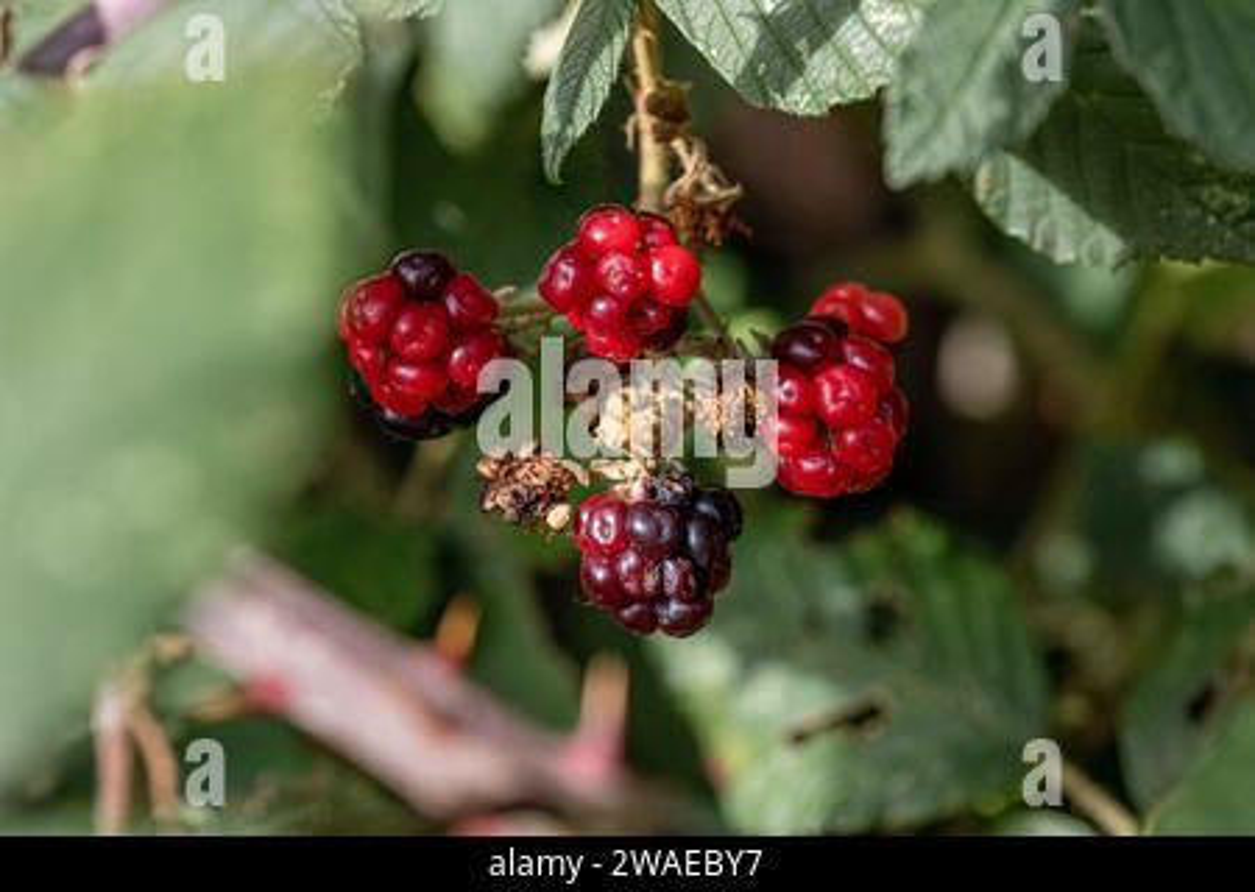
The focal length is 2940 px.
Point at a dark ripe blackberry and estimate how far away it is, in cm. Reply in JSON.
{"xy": [656, 553], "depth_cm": 24.7}
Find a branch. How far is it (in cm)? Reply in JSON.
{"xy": [394, 703], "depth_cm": 35.5}
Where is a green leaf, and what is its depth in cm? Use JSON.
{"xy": [860, 681], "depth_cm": 34.6}
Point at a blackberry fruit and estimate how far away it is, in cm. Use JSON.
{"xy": [838, 394], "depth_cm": 25.4}
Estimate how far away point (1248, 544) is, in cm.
38.1
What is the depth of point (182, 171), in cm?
17.3
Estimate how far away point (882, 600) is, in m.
0.354
